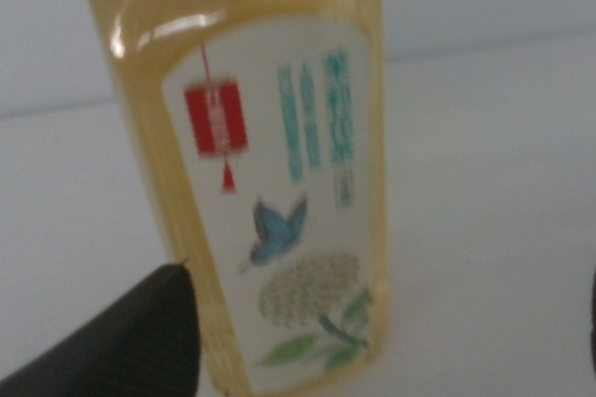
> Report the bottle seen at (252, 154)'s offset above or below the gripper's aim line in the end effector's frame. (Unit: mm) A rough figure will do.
up by 13 mm
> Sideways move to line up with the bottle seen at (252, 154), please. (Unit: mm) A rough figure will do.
left by 33 mm
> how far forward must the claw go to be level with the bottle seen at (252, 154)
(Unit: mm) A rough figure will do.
44 mm
